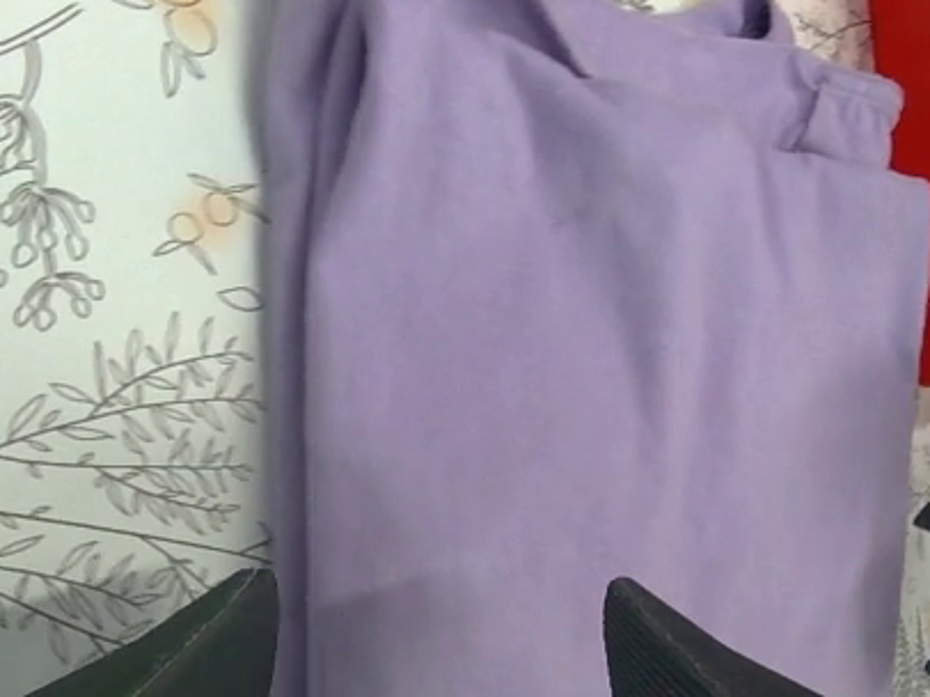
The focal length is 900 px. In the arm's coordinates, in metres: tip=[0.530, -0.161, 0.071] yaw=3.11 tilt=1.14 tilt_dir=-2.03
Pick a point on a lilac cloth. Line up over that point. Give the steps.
Lilac cloth: at (601, 276)
Spot straight below the gripper: (342, 590)
Offset right in the image ≈ 0.062 m
Offset up in the image ≈ 0.072 m
Image right, in the arm's axes = (cos(yaw), sin(yaw)) = (cos(3.11), sin(3.11)) = (-1.000, 0.032)
Image up, in the arm's axes = (-sin(yaw), cos(yaw)) = (-0.032, -1.000)
Move = offset right × image right + offset up × image up = 0.062 × (-1.000, 0.032) + 0.072 × (-0.032, -1.000) = (-0.064, -0.070) m
Goal = tip + move = (0.530, -0.161) + (-0.064, -0.070) = (0.466, -0.231) m
Distance to move = √((-0.064)² + (-0.070)²) = 0.095 m
Lined up to begin with (within 0.02 m)? 0.095 ≥ 0.02, so no
